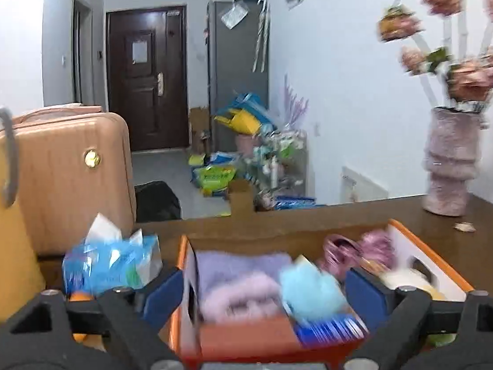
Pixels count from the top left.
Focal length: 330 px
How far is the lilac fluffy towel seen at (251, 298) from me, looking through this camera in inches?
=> The lilac fluffy towel seen at (251, 298) has a depth from the camera of 14.5 inches.
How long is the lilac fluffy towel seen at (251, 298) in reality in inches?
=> A ruler laid along the lilac fluffy towel seen at (251, 298) would read about 3.8 inches.
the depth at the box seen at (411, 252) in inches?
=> The camera is separated from the box seen at (411, 252) by 17.6 inches.
